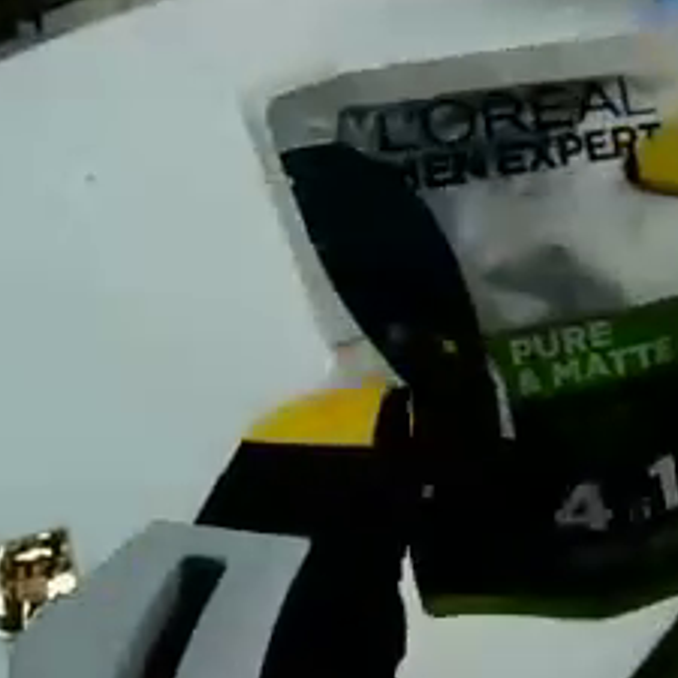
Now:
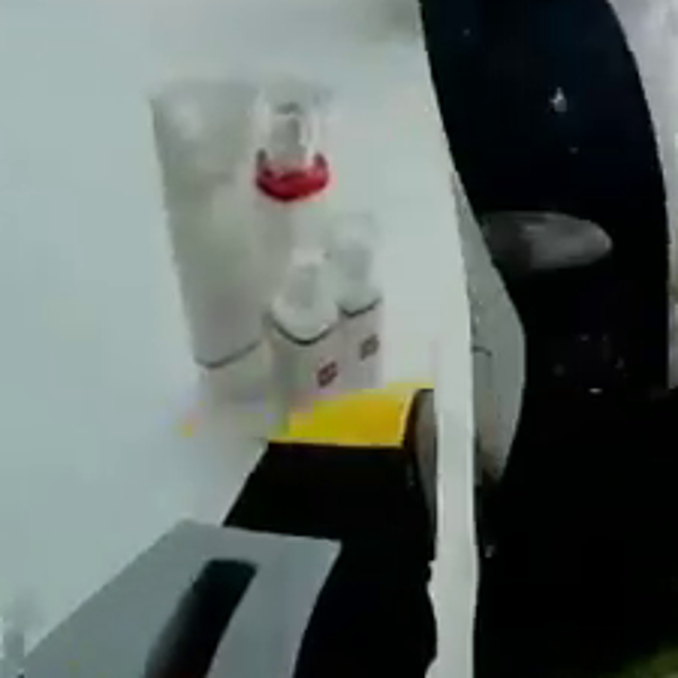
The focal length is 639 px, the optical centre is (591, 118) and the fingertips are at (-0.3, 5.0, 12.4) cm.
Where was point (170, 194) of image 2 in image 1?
[277, 190]
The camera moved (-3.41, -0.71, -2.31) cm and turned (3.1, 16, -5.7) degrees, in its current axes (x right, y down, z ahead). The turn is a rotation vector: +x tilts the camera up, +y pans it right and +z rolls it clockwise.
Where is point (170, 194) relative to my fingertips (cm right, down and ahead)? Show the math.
Match in image 1: (277, 190)
Lens distortion: too large to triangulate
Depth ≈ 23.1 cm
Right of the camera ≈ -18.2 cm
Down from the camera ≈ 3.3 cm
Offset = (right, down, depth) - fingertips = (-18.2, 3.3, 23.1) - (-0.3, 5.0, 12.4) = (-17.9, -1.7, 10.7) cm
Between the fingers? no
